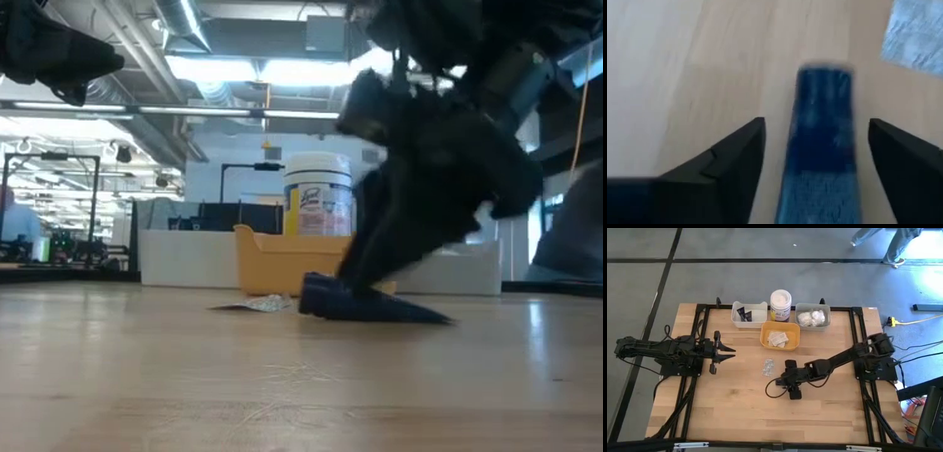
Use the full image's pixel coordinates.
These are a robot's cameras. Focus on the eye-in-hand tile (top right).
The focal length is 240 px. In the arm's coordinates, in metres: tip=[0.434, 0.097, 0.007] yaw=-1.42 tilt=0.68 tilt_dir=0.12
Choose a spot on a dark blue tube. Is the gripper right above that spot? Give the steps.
Dark blue tube: pixel (821, 141)
Going straight down, the gripper lands at: (820, 128)
Error right in the image ≈ -0.001 m
Error up in the image ≈ -0.007 m
Image right, in the arm's axes = (cos(yaw), sin(yaw)) = (cos(-1.42), sin(-1.42)) = (0.150, -0.989)
Image up, in the arm's axes = (-sin(yaw), cos(yaw)) = (0.989, 0.150)
Move = error right × image right + error up × image up = -0.001 × (0.150, -0.989) + (-0.007) × (0.989, 0.150) = (-0.007, 0.000) m
Target = tip + move = (0.434, 0.097) + (-0.007, 0.000) = (0.427, 0.097) m
Length of the move = √((-0.007)² + 0.000²) = 0.007 m
Lined up (within 0.02 m)? 0.007 < 0.02, so yes
